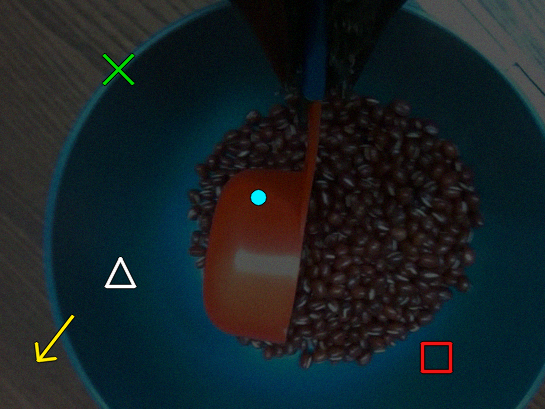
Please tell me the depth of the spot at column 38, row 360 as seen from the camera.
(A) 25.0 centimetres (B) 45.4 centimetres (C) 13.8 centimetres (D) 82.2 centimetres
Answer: A
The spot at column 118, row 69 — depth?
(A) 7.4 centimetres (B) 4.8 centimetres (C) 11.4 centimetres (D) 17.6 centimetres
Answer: C
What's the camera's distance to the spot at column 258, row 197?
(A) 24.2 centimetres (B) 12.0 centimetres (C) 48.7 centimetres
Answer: B
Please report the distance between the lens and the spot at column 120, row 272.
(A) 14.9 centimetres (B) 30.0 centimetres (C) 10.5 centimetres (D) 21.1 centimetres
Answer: A
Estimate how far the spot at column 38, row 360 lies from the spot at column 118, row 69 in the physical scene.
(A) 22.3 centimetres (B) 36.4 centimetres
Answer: A
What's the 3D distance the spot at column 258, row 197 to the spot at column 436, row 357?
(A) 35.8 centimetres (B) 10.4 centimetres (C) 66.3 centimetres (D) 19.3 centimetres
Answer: B
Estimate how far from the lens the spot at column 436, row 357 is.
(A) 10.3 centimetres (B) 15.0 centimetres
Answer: B
